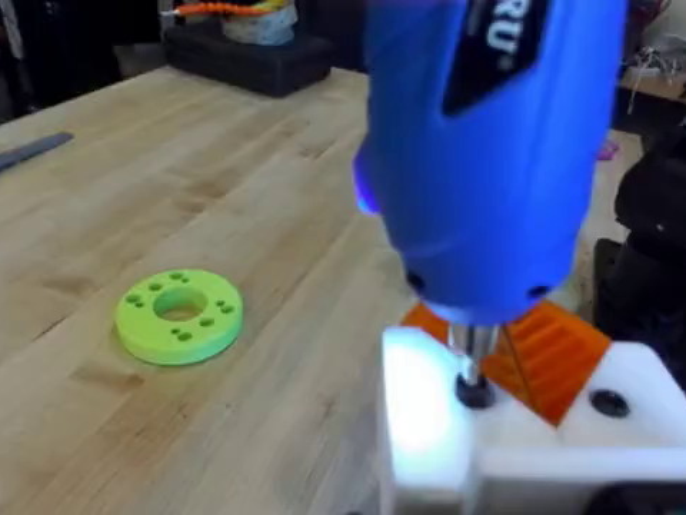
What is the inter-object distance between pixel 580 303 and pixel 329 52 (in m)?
0.644

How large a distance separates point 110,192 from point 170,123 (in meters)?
0.193

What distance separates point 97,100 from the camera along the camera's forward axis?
74.8cm

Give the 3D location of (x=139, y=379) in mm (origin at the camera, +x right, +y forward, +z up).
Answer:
(-137, 355, -82)

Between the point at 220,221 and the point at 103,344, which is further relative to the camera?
the point at 220,221

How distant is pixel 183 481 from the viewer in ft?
0.979

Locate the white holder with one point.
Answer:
[649,408]

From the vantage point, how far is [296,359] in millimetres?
381

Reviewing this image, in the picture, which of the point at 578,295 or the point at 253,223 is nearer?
the point at 578,295

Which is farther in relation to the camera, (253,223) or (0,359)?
(253,223)

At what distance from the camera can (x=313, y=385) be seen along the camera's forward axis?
1.189ft

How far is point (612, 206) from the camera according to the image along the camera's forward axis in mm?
629

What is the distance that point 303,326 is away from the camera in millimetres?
410

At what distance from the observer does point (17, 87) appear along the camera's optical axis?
2670 millimetres

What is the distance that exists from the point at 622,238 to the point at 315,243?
1.120ft

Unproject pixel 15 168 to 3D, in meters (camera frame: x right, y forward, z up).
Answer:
(-0.353, 0.573, 0.096)

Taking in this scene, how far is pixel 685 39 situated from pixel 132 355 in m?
2.453

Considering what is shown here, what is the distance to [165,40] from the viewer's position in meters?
0.870
